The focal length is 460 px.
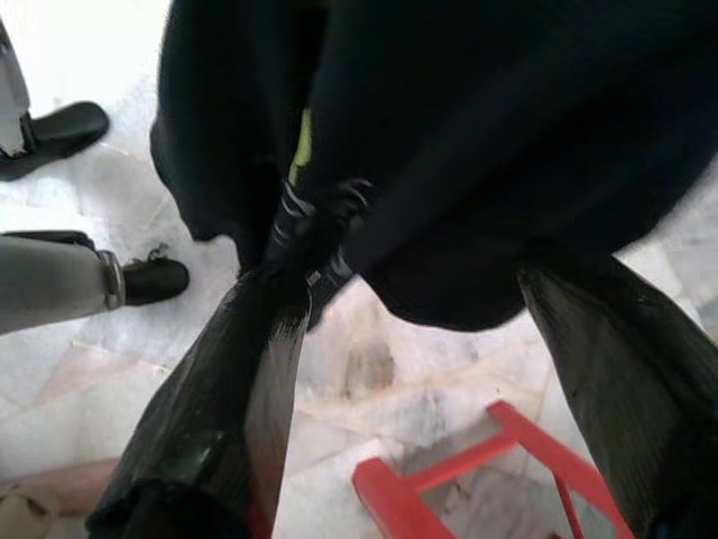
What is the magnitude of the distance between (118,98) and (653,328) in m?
0.769

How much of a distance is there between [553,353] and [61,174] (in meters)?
0.748

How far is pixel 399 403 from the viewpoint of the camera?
775 millimetres

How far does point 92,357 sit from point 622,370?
75.1 cm

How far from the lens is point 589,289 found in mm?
76

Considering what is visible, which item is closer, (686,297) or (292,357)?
(292,357)

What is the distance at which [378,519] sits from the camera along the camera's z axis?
623 mm

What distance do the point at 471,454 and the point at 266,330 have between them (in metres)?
0.816

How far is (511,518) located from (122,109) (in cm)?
96.3

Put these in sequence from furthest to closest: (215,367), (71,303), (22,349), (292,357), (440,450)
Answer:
(440,450)
(22,349)
(71,303)
(292,357)
(215,367)

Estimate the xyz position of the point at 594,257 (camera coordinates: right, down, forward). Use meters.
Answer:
(0.043, -0.001, 0.082)

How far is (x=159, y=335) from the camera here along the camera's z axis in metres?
0.682

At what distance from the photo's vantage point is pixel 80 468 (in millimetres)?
639

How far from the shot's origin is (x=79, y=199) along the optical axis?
657mm

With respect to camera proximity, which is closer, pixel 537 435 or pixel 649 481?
pixel 649 481

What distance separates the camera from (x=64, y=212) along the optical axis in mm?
652

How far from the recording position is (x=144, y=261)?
0.671 meters

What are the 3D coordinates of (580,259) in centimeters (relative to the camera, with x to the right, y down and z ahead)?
(4.1, -0.1, 8.3)

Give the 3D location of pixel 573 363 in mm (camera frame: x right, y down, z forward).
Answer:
(38, 18, 80)

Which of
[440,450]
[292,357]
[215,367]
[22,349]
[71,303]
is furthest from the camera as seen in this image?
[440,450]

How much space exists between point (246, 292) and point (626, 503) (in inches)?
2.65

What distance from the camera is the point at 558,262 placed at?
3.36 inches

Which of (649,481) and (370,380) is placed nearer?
(649,481)
